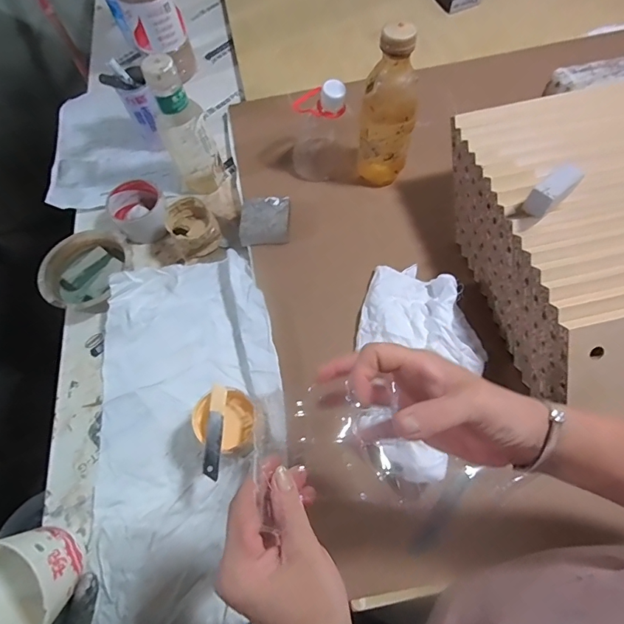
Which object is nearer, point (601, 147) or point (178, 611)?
point (178, 611)

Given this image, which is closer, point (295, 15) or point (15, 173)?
point (295, 15)

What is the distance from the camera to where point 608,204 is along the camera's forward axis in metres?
0.457

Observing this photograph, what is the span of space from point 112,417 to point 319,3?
879 mm

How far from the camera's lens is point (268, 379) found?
0.511 metres

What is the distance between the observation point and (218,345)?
0.566m

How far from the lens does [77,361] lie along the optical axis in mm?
572

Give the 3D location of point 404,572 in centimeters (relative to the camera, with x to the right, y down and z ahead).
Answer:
(9.8, 27.6, 44.6)

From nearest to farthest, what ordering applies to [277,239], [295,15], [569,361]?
[569,361]
[277,239]
[295,15]

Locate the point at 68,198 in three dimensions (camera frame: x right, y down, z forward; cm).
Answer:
(-39.3, -18.3, 67.9)

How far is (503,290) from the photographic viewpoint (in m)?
0.495

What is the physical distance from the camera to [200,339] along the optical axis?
1.877ft

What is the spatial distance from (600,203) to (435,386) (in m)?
0.331

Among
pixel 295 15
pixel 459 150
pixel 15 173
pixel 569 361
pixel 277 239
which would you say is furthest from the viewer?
pixel 15 173

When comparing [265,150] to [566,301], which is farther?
[265,150]

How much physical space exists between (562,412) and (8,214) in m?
1.892

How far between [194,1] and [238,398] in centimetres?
88.5

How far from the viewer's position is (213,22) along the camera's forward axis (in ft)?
2.931

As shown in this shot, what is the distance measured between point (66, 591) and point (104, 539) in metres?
0.079

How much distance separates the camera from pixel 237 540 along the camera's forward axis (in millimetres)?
261

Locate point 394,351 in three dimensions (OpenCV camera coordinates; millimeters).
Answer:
(60, 29, 306)

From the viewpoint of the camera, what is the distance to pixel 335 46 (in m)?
0.798

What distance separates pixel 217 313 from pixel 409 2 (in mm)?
737
